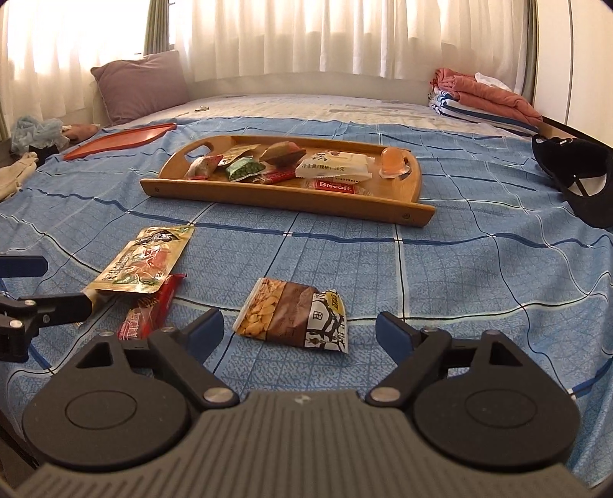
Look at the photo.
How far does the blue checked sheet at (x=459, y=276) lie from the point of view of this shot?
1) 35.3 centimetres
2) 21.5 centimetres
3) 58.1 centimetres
2
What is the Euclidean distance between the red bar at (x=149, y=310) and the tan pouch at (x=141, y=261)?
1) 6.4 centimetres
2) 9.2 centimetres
1
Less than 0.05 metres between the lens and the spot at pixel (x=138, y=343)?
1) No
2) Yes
1
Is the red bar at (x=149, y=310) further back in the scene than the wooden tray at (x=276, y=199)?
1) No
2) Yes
1
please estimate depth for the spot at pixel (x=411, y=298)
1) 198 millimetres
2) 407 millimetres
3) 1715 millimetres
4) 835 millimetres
1
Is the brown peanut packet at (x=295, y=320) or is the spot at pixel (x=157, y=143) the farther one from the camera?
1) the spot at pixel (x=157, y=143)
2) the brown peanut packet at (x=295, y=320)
1
